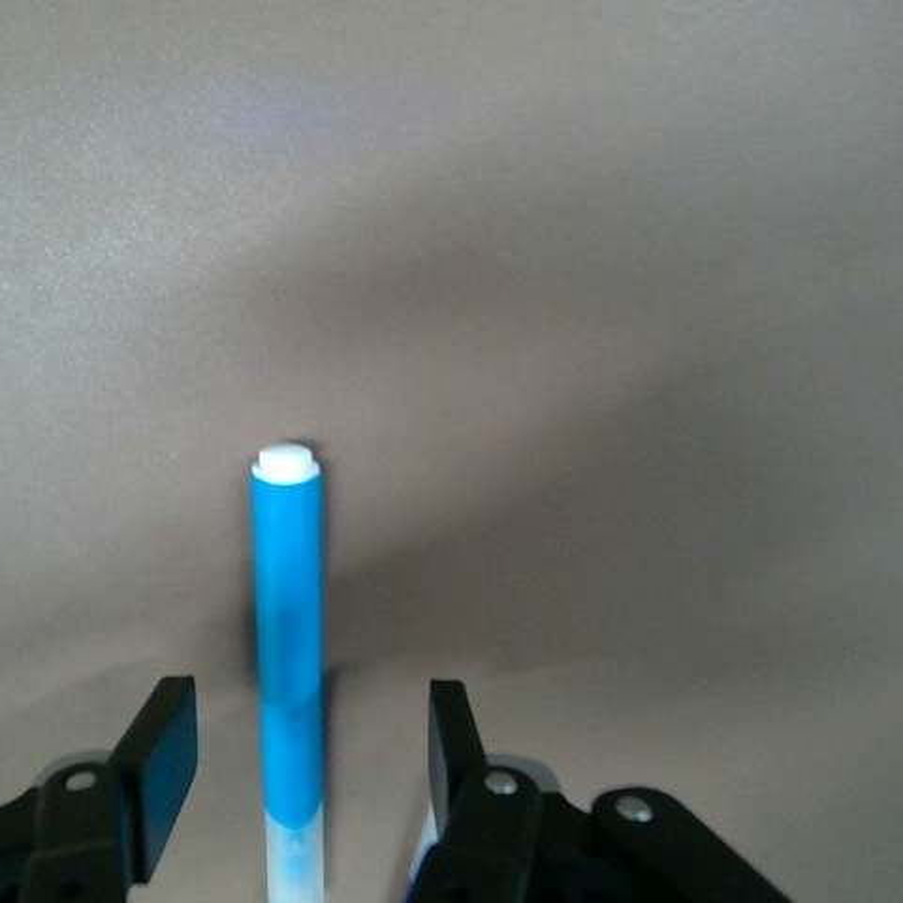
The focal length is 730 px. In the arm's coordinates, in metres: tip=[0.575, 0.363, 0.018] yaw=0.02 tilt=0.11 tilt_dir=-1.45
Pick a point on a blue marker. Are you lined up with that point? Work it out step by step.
Blue marker: at (288, 623)
Spot straight below the gripper: (320, 683)
Offset right in the image ≈ -0.008 m
Offset up in the image ≈ 0.018 m
Image right, in the arm's axes = (cos(yaw), sin(yaw)) = (cos(0.02), sin(0.02)) = (1.000, 0.020)
Image up, in the arm's axes = (-sin(yaw), cos(yaw)) = (-0.020, 1.000)
Move = offset right × image right + offset up × image up = -0.008 × (1.000, 0.020) + 0.018 × (-0.020, 1.000) = (-0.008, 0.018) m
Goal = tip + move = (0.575, 0.363) + (-0.008, 0.018) = (0.567, 0.381) m
Distance to move = √((-0.008)² + 0.018²) = 0.01970 m
Lined up (within 0.02 m)? 0.01970 < 0.02, so yes
